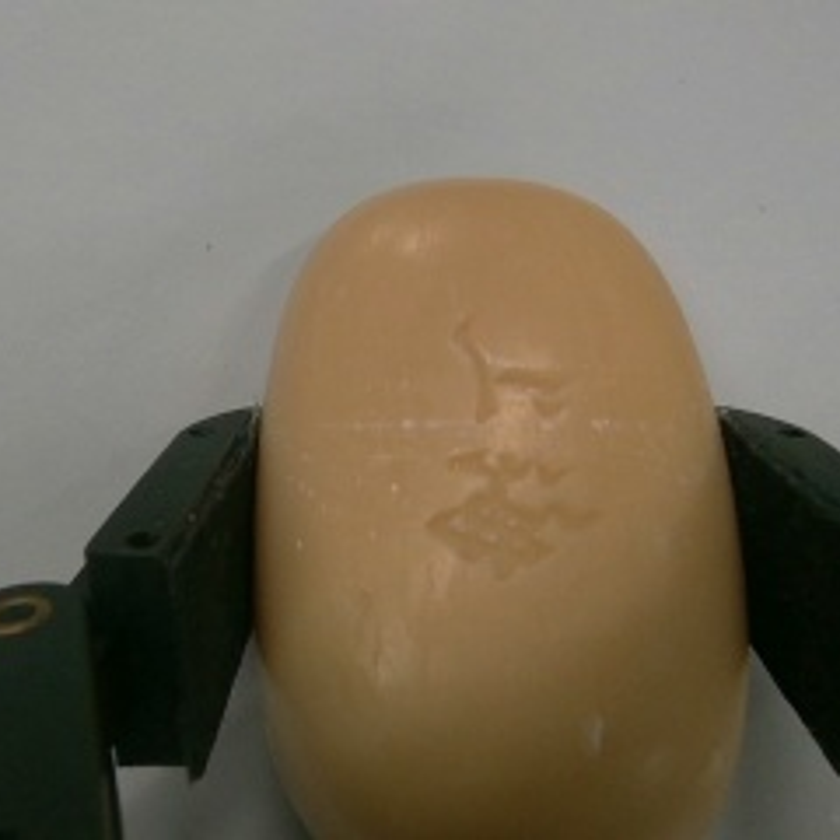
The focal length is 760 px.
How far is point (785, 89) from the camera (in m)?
0.14
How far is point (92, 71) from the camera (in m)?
0.14
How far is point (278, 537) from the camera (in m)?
0.08
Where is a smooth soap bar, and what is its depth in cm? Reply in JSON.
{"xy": [502, 614], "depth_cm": 6.8}
